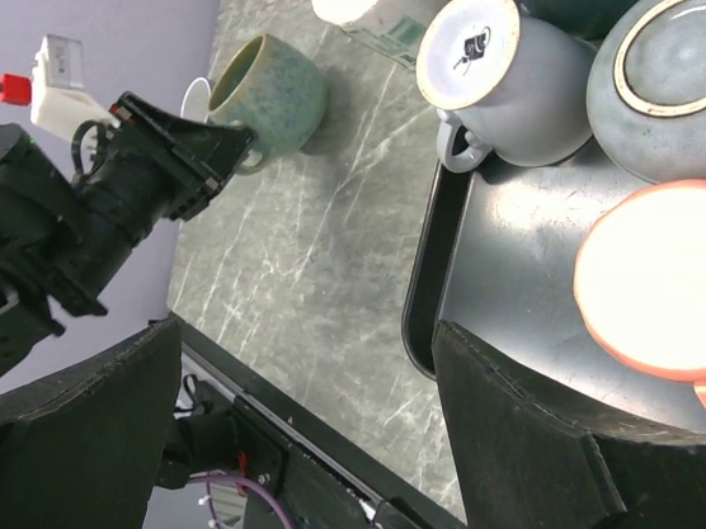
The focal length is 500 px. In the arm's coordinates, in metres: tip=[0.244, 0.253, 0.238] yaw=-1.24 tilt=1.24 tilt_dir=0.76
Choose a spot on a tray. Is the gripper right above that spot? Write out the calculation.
Tray: at (506, 227)
Going straight down, the gripper lands at: (616, 342)
Error right in the image ≈ -0.064 m
Error up in the image ≈ 0.080 m
Image right, in the arm's axes = (cos(yaw), sin(yaw)) = (cos(-1.24), sin(-1.24)) = (0.325, -0.946)
Image up, in the arm's axes = (-sin(yaw), cos(yaw)) = (0.946, 0.325)
Move = error right × image right + error up × image up = -0.064 × (0.325, -0.946) + 0.080 × (0.946, 0.325) = (0.055, 0.087) m
Goal = tip + move = (0.244, 0.253) + (0.055, 0.087) = (0.299, 0.340) m
Distance to move = √(0.055² + 0.087²) = 0.103 m
Lined up (within 0.02 m)? 0.103 ≥ 0.02, so no
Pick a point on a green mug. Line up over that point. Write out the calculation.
Green mug: at (271, 89)
Going straight down, the gripper lands at: (616, 342)
Error right in the image ≈ -0.232 m
Error up in the image ≈ 0.226 m
Image right, in the arm's axes = (cos(yaw), sin(yaw)) = (cos(-1.24), sin(-1.24)) = (0.325, -0.946)
Image up, in the arm's axes = (-sin(yaw), cos(yaw)) = (0.946, 0.325)
Move = error right × image right + error up × image up = -0.232 × (0.325, -0.946) + 0.226 × (0.946, 0.325) = (0.138, 0.293) m
Goal = tip + move = (0.244, 0.253) + (0.138, 0.293) = (0.382, 0.546) m
Distance to move = √(0.138² + 0.293²) = 0.324 m
Lined up before moving (within 0.02 m)? 0.324 ≥ 0.02, so no
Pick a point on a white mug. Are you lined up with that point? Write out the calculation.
White mug: at (502, 75)
Going straight down, the gripper lands at: (616, 342)
Error right in the image ≈ -0.005 m
Error up in the image ≈ 0.134 m
Image right, in the arm's axes = (cos(yaw), sin(yaw)) = (cos(-1.24), sin(-1.24)) = (0.325, -0.946)
Image up, in the arm's axes = (-sin(yaw), cos(yaw)) = (0.946, 0.325)
Move = error right × image right + error up × image up = -0.005 × (0.325, -0.946) + 0.134 × (0.946, 0.325) = (0.125, 0.048) m
Goal = tip + move = (0.244, 0.253) + (0.125, 0.048) = (0.369, 0.301) m
Distance to move = √(0.125² + 0.048²) = 0.134 m
Lined up (within 0.02 m)? 0.134 ≥ 0.02, so no
